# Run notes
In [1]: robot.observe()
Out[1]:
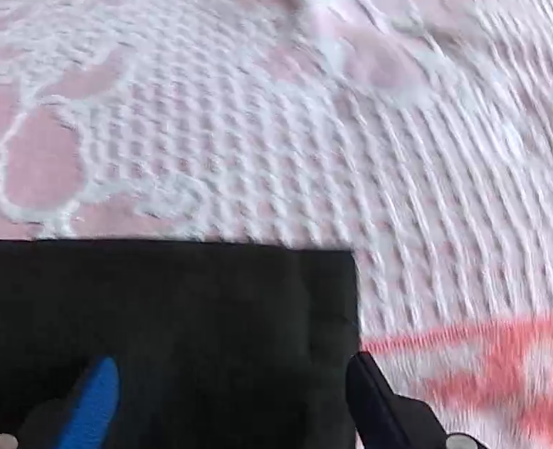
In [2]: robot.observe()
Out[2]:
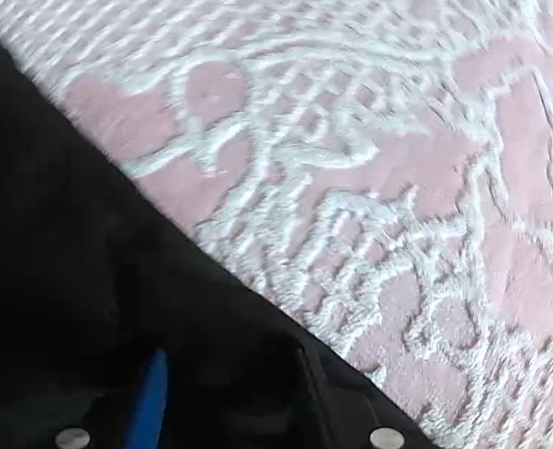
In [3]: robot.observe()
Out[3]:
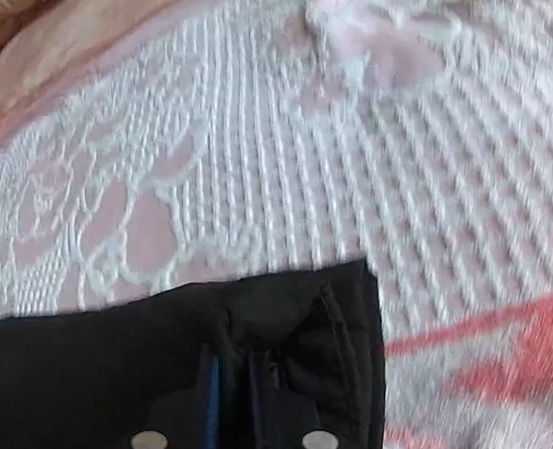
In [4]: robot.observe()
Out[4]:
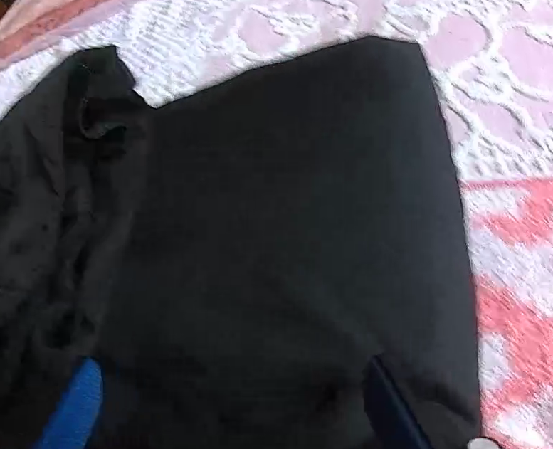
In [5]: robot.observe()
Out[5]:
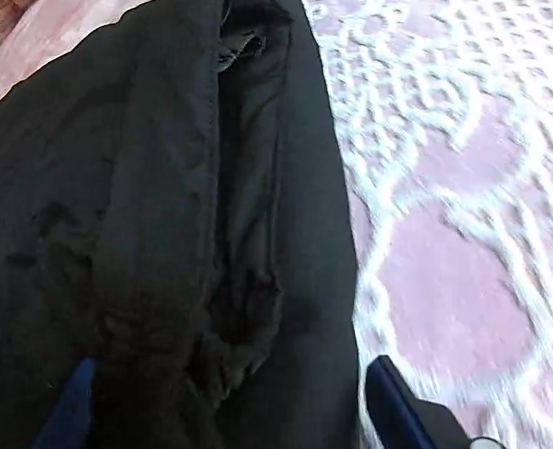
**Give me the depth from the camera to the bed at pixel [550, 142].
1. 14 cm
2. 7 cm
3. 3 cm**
1

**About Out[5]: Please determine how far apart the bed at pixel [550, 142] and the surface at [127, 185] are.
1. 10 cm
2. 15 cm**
2

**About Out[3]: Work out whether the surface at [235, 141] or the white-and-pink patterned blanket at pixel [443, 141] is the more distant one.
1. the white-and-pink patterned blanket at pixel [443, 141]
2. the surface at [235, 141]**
2

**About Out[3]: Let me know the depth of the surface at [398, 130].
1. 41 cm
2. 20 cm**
2

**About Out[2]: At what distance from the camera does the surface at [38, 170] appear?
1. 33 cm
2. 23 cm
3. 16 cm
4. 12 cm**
4

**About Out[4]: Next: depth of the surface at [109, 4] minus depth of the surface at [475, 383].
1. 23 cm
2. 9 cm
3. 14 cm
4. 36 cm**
4

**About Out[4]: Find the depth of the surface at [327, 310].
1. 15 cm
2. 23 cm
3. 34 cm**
1

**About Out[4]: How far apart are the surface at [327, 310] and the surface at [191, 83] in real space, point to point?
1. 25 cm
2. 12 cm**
1

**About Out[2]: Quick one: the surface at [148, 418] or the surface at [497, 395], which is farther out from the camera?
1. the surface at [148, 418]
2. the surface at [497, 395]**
2

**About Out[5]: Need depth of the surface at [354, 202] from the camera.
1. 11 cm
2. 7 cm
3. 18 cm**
3

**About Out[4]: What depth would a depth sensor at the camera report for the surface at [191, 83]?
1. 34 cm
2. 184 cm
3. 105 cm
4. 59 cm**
1

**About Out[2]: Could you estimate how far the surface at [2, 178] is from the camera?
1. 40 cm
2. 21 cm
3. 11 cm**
3

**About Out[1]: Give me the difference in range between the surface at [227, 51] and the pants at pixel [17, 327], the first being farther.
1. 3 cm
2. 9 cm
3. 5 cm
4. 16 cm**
2

